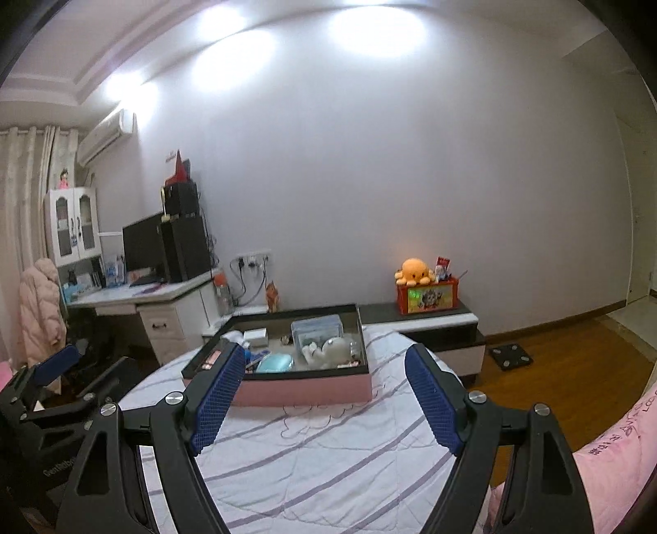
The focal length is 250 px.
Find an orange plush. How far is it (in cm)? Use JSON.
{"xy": [414, 273], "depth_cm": 124.2}
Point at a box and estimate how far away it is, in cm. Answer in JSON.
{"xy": [439, 295], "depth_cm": 123.7}
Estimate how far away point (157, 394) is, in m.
0.34
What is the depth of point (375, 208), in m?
1.38
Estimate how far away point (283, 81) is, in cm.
123.0
